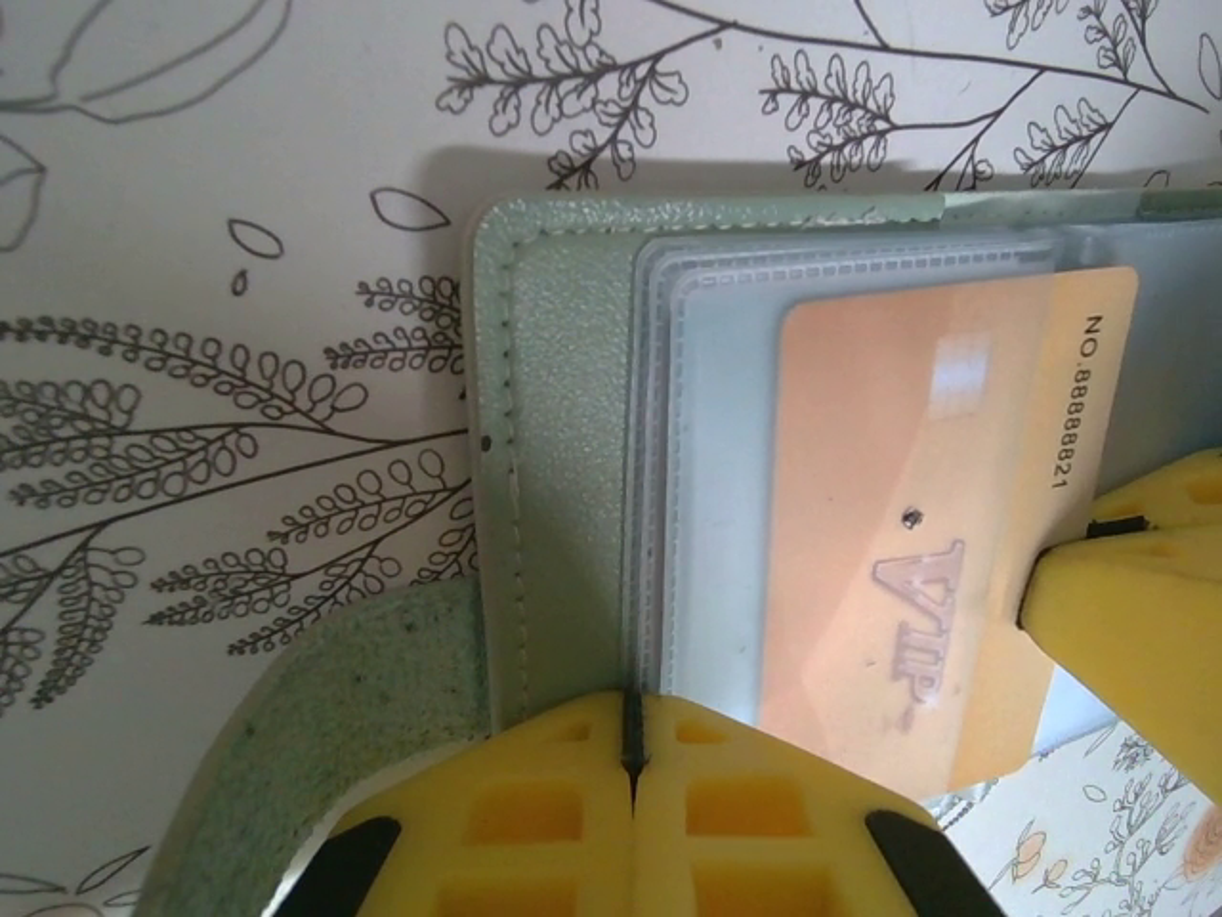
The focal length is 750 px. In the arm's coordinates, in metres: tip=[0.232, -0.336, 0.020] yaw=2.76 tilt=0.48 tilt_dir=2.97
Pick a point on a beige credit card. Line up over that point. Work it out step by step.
Beige credit card: pixel (944, 411)
Going straight down, the gripper lands at: (612, 706)
Offset right in the image ≈ 0.042 m
Offset up in the image ≈ 0.037 m
Image right, in the arm's axes = (cos(yaw), sin(yaw)) = (cos(2.76), sin(2.76)) = (-0.928, 0.372)
Image up, in the arm's axes = (-sin(yaw), cos(yaw)) = (-0.372, -0.928)
Move = offset right × image right + offset up × image up = 0.042 × (-0.928, 0.372) + 0.037 × (-0.372, -0.928) = (-0.053, -0.019) m
Goal = tip + move = (0.232, -0.336) + (-0.053, -0.019) = (0.179, -0.355) m
Distance to move = √((-0.053)² + (-0.019)²) = 0.056 m
Lined up before moving (within 0.02 m)? 0.056 ≥ 0.02, so no
